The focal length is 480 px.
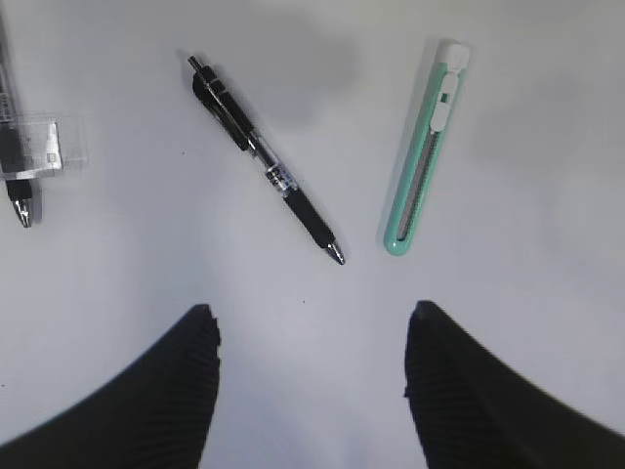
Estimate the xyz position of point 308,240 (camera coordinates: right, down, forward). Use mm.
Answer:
(-4, 15, 293)

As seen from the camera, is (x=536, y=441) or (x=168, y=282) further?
(x=168, y=282)

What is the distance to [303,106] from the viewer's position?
28.2cm

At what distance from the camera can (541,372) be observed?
1.051ft

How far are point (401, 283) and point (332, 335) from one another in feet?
0.18

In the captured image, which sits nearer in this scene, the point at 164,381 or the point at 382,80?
the point at 164,381

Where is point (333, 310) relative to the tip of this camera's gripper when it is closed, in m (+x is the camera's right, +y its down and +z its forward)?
(0.013, 0.034, 0.180)

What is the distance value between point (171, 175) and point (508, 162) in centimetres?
20.4

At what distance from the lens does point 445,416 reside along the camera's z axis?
92 mm

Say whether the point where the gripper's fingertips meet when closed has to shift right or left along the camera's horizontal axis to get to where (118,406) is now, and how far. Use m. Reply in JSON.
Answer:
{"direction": "left", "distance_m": 0.029}

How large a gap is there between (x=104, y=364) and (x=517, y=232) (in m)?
0.27

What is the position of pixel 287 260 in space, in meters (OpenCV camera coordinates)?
(-0.016, 0.027, 0.293)

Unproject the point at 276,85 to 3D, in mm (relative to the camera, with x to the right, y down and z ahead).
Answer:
(-22, -76, 278)

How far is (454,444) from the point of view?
3.45 inches

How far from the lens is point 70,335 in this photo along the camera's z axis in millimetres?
287

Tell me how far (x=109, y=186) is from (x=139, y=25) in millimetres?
91

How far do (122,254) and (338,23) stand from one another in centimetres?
18.4

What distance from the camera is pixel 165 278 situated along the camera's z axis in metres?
0.29

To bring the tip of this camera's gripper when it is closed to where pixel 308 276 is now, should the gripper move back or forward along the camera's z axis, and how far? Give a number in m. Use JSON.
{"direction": "forward", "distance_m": 0.175}

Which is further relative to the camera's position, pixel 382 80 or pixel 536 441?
pixel 382 80

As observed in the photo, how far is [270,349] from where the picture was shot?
0.985ft

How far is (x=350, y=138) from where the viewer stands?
11.30 inches

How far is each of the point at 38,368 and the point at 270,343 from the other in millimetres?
137

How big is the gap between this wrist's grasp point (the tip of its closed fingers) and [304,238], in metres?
0.17

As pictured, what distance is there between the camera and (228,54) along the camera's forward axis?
27.3cm
